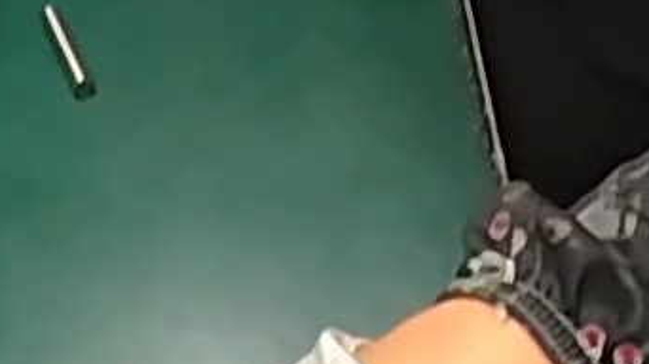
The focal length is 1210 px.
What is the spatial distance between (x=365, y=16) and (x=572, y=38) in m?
0.240

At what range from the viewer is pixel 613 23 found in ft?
2.234

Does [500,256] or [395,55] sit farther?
[395,55]

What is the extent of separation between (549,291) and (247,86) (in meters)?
0.211

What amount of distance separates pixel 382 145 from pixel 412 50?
0.178 ft

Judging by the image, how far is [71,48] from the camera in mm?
458

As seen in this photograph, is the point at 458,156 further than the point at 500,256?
Yes

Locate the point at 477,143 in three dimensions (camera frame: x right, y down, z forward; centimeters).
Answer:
(5.3, -1.4, 41.9)

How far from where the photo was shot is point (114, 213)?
0.406 metres

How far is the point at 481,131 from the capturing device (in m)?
0.421

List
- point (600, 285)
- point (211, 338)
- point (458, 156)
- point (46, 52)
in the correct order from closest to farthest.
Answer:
point (600, 285) < point (211, 338) < point (458, 156) < point (46, 52)

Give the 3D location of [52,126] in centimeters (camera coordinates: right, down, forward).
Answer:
(-9.8, -2.0, 44.0)

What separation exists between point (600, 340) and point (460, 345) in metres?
0.031

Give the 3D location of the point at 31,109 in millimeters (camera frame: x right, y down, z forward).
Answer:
(-107, -27, 447)

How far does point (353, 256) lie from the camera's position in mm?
389

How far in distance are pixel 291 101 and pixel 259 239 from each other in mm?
70

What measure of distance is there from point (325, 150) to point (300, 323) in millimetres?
79

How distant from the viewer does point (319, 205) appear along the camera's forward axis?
0.411m

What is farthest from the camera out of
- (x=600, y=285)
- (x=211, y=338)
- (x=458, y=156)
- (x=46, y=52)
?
(x=46, y=52)

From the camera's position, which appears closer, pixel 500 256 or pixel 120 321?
pixel 500 256

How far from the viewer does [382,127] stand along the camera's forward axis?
0.436m

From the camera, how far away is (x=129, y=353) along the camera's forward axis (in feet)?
1.208

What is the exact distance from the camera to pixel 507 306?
27.0 cm
